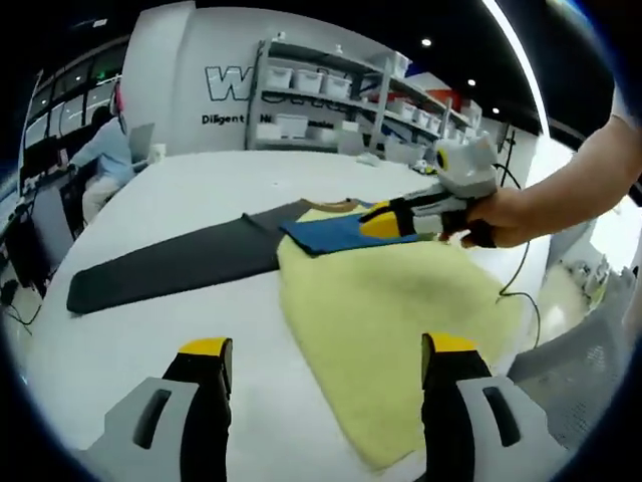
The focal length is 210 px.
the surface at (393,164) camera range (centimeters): 133.0
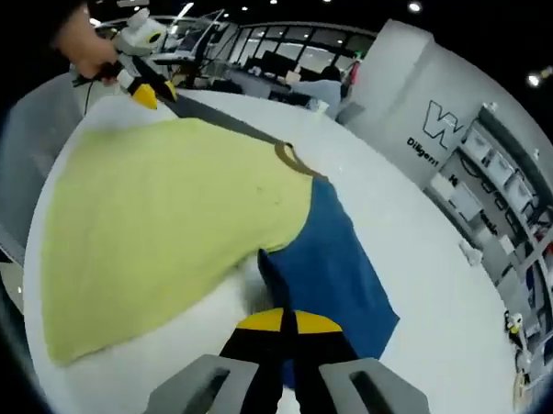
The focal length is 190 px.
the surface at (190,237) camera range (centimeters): 17.1
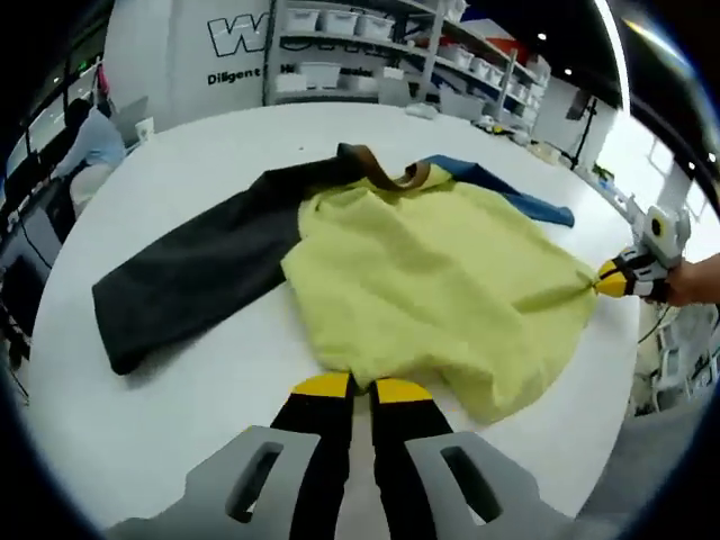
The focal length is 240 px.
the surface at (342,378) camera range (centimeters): 10.1
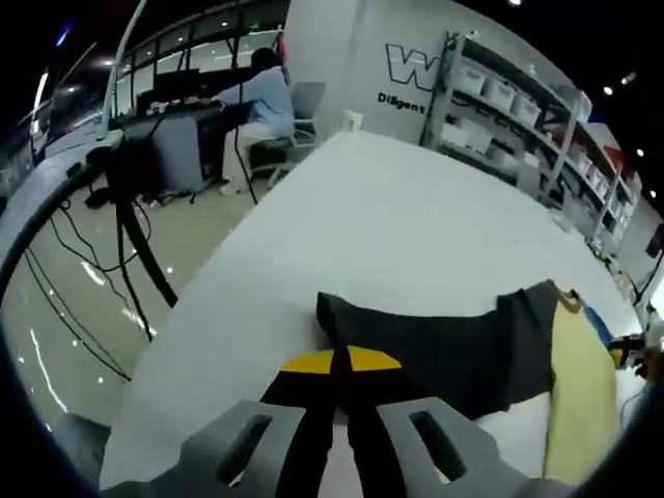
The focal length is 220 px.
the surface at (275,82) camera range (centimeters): 133.6
